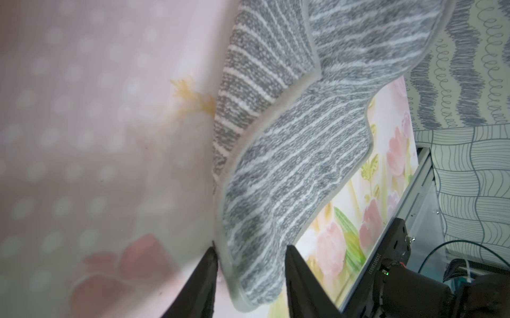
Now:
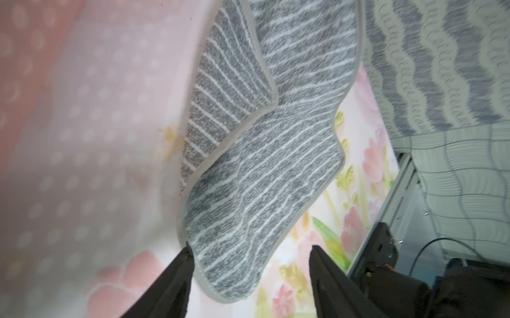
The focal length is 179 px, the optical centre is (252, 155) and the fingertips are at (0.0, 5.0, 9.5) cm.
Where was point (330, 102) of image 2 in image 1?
[376, 83]
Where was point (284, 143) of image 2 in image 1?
[314, 120]
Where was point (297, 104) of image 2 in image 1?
[338, 85]
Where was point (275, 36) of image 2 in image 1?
out of view
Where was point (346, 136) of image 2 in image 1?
[374, 122]
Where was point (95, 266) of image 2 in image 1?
[82, 252]
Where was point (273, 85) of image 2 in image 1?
[316, 54]
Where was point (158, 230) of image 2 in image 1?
[167, 210]
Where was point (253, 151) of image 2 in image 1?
[281, 125]
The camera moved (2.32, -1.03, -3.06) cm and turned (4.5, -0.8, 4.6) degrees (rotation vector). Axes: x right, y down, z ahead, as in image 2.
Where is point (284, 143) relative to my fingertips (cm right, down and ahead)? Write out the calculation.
Match in image 1: (314, 120)
Lens distortion: small
Without the rotation = (314, 120) rotated by (-4.5, 0.8, -4.6) degrees = (314, 129)
Parallax in x = 314 - 284 = 30 px
Pixels from centre = 314 - 252 = 62 px
Depth = (focal length · move right - pixels from centre · move ahead) / parallax = (179 · 2.32 - 62 · (-3.06)) / 30 = (415.28 - (-189.72)) / 30 = 605 / 30 = 20.2 cm
Right of the camera = (x - centre x) · depth / focal length = (284 - 252) · 20.2 / 179 = 3.6 cm
Down from the camera = (y - centre y) · depth / focal length = (143 - 155) · 20.2 / 179 = -1.4 cm
Offset = (right, down, depth) - fingertips = (3.6, -1.4, 20.2) - (0.0, 5.0, 9.5) = (3.6, -6.4, 10.7) cm
Between the fingers? no
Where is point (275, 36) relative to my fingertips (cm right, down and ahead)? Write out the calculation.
Match in image 1: out of view, so can't triangulate
Depth ≈ 17.8 cm
Right of the camera ≈ 2.3 cm
Down from the camera ≈ -11.1 cm
Offset = (right, down, depth) - fingertips = (2.3, -11.1, 17.8) - (0.0, 5.0, 9.5) = (2.3, -16.1, 8.3) cm
Between the fingers? no
